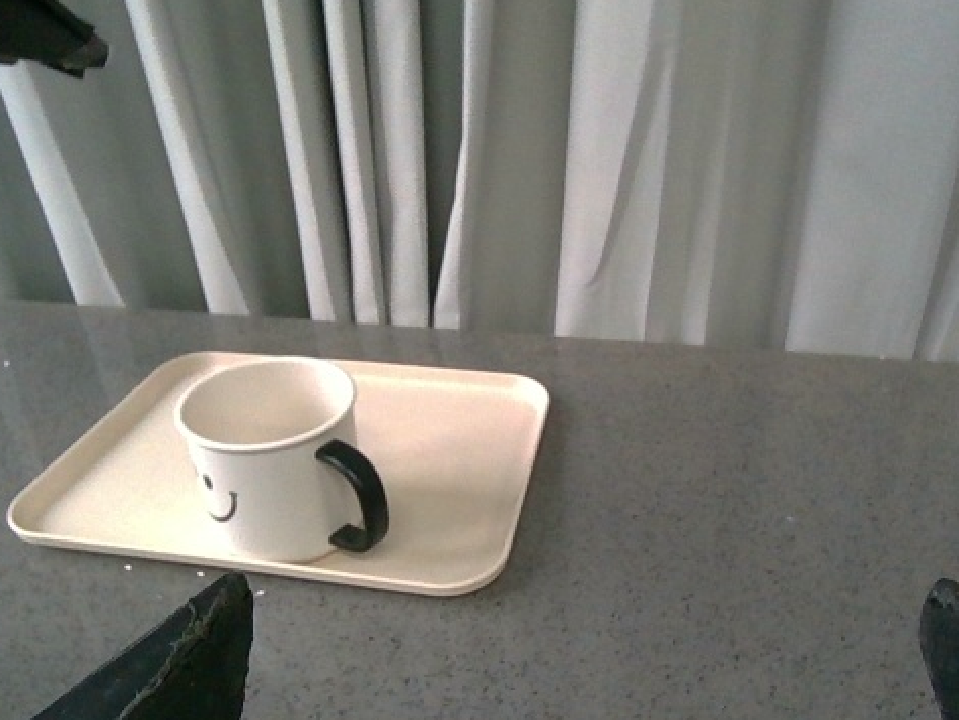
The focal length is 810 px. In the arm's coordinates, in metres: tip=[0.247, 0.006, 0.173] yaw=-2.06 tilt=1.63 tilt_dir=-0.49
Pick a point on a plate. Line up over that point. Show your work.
Plate: pixel (463, 451)
Where the gripper would land: below the picture
Gap right in the picture ~ -0.052 m
Gap up in the picture ~ 0.398 m
Picture right, in the arm's axes = (cos(yaw), sin(yaw)) = (cos(-2.06), sin(-2.06)) = (-0.470, -0.883)
Picture up, in the arm's axes = (-sin(yaw), cos(yaw)) = (0.883, -0.470)
Move = gap right * picture right + gap up * picture up = -0.052 * (-0.470, -0.883) + 0.398 * (0.883, -0.470) = (0.376, -0.141) m
Goal = tip + move = (0.247, 0.006) + (0.376, -0.141) = (0.623, -0.135) m
Length of the move = sqrt(0.376**2 + (-0.141)**2) = 0.402 m
Lined up before the move (within 0.02 m)? 0.402 >= 0.02, so no
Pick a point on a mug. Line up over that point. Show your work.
Mug: pixel (268, 459)
Where the gripper would land: below the picture
Gap right in the picture ~ -0.137 m
Gap up in the picture ~ 0.270 m
Picture right, in the arm's axes = (cos(yaw), sin(yaw)) = (cos(-2.06), sin(-2.06)) = (-0.470, -0.883)
Picture up, in the arm's axes = (-sin(yaw), cos(yaw)) = (0.883, -0.470)
Move = gap right * picture right + gap up * picture up = -0.137 * (-0.470, -0.883) + 0.270 * (0.883, -0.470) = (0.303, -0.006) m
Goal = tip + move = (0.247, 0.006) + (0.303, -0.006) = (0.550, 0.000) m
Length of the move = sqrt(0.303**2 + (-0.006)**2) = 0.303 m
Lined up before the move (within 0.02 m)? 0.303 >= 0.02, so no
